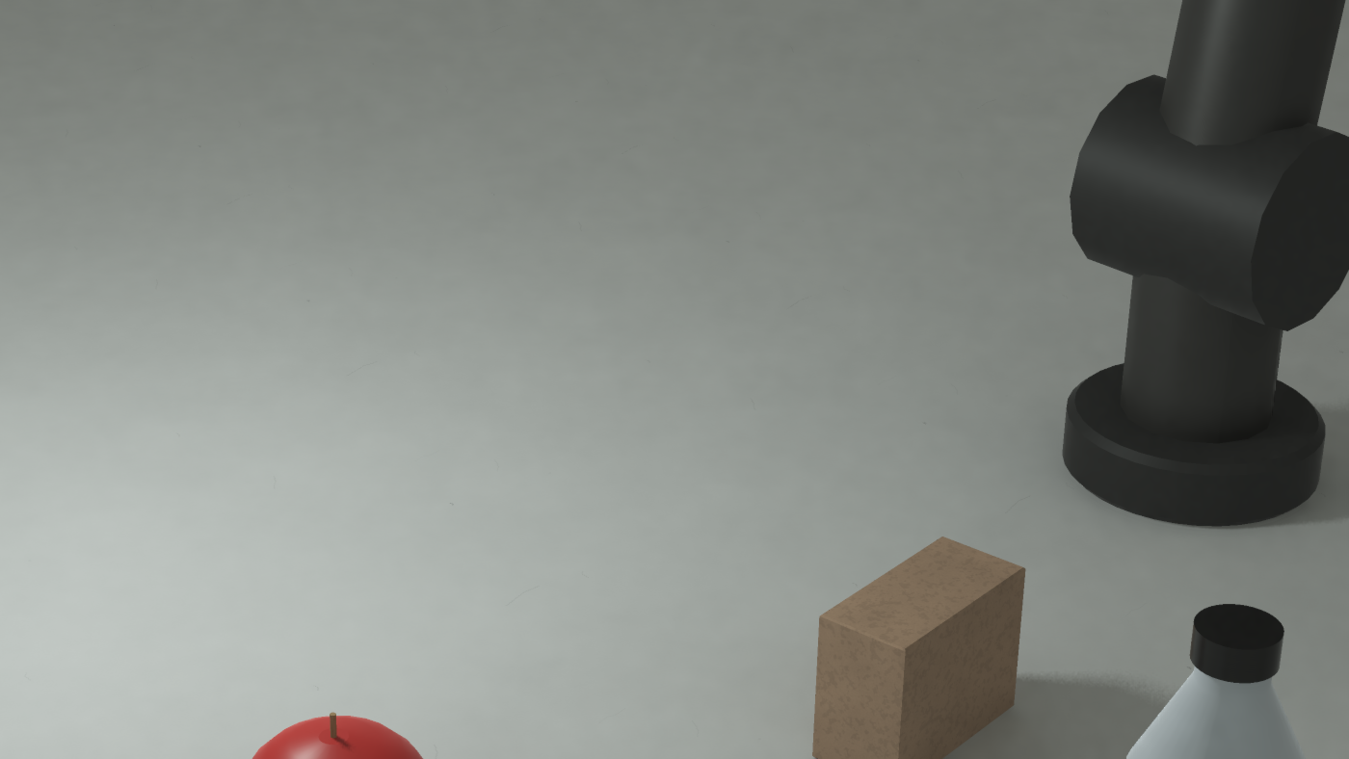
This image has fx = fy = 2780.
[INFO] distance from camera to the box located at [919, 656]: 117 cm
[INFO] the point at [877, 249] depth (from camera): 172 cm
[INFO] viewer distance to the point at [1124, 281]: 169 cm
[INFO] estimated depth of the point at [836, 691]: 119 cm
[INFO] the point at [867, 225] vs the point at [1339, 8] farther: the point at [867, 225]
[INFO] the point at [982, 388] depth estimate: 155 cm
